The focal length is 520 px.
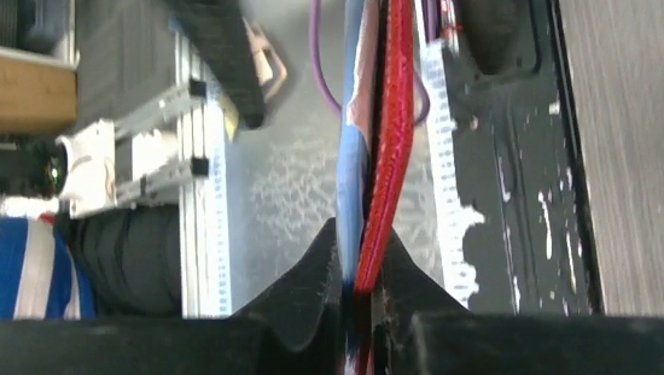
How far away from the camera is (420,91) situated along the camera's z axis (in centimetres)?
49.5

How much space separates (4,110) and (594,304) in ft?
11.606

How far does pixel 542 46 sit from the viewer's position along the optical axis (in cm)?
41.2

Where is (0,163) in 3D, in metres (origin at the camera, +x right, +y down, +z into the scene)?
(-0.546, -0.041, 0.896)

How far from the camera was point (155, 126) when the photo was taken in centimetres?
87.0

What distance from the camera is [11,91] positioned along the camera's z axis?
10.536ft

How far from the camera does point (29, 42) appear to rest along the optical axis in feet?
11.319

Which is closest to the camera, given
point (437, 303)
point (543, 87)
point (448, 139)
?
point (437, 303)

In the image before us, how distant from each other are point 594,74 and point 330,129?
0.286 m

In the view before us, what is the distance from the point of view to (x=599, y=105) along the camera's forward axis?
37.9 cm

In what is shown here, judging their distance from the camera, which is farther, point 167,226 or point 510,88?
point 167,226

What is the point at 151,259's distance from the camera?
34.43 inches

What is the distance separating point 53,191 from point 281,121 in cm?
50.9

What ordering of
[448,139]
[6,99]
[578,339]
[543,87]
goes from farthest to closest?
[6,99] > [448,139] > [543,87] > [578,339]

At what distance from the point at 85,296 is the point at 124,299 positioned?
0.073 metres

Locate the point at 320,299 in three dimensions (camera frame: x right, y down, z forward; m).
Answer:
(-0.002, 0.018, 0.087)

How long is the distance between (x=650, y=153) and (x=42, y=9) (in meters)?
3.880

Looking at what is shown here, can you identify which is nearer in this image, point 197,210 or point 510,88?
point 510,88

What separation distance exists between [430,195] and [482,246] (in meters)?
0.070

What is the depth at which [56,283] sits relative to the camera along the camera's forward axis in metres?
0.914

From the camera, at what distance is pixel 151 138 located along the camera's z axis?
886mm

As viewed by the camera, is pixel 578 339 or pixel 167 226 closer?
pixel 578 339

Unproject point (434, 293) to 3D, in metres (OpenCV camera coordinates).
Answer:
(0.018, 0.018, 0.090)
